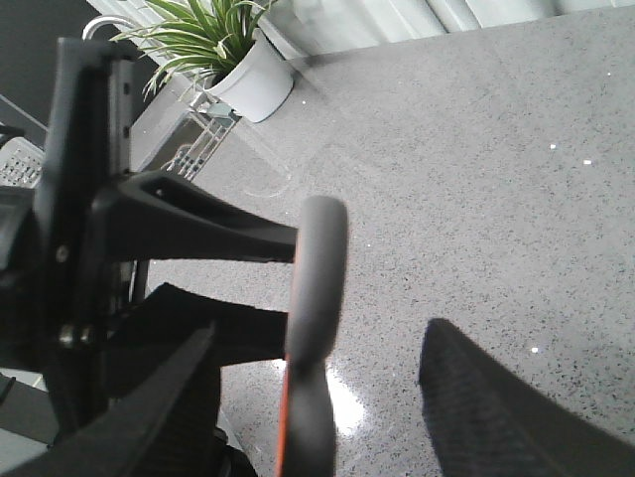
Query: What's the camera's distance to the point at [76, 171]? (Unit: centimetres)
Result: Maybe 16 cm.
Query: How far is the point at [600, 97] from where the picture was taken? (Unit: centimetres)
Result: Maybe 49 cm.
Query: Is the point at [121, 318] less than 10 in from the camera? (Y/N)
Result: Y.
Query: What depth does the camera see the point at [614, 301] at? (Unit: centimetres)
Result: About 36 cm.
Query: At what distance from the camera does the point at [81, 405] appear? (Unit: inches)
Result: It's 7 in away.
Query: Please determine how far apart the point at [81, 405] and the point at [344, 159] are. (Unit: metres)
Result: About 0.62 m apart.
